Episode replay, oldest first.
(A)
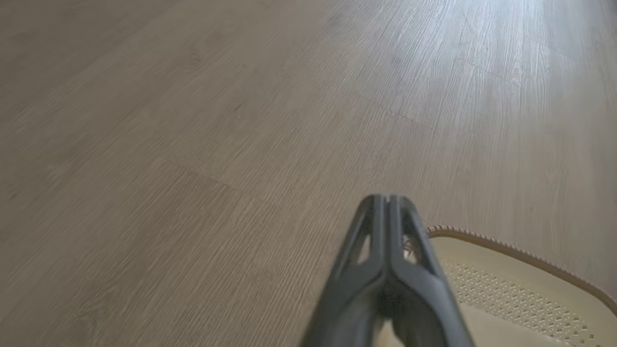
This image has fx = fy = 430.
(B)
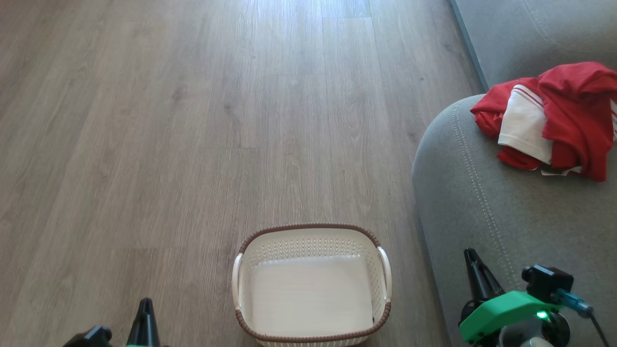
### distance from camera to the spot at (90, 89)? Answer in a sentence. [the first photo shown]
The spot at (90, 89) lies at roughly 721 millimetres from the camera.

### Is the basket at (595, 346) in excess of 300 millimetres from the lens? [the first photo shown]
Yes.

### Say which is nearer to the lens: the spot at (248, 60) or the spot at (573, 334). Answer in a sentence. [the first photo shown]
Of the spot at (248, 60) and the spot at (573, 334), the camera is closer to the spot at (573, 334).

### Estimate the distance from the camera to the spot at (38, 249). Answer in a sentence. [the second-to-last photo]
The spot at (38, 249) appears at a camera distance of 549 millimetres.

